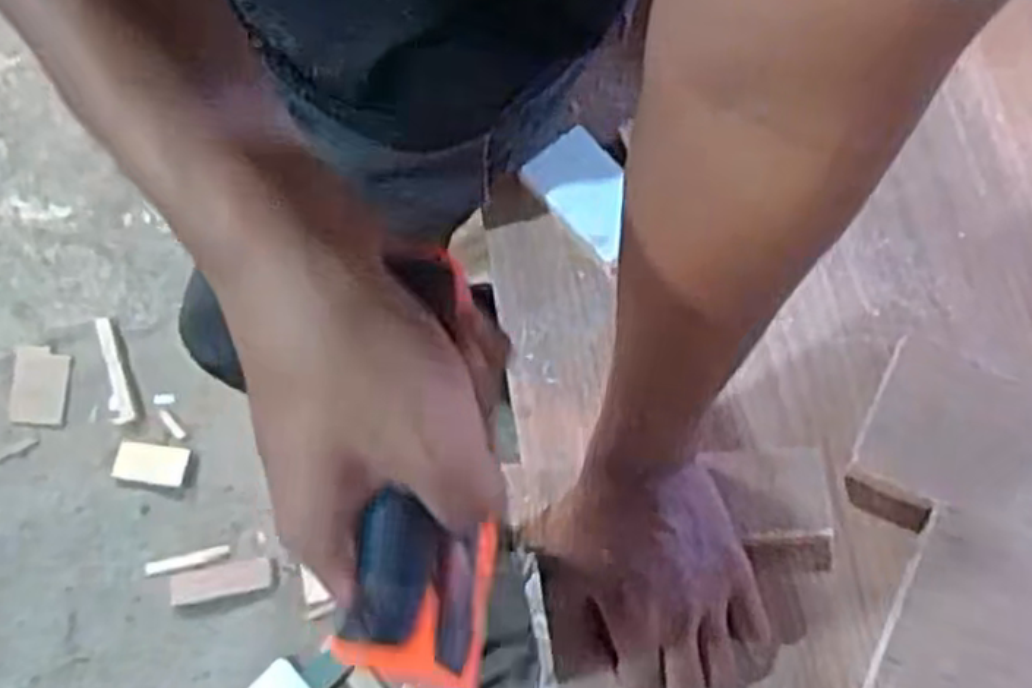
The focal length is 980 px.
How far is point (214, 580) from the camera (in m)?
1.257
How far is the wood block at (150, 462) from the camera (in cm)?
131.5
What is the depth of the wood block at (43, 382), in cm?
135.8
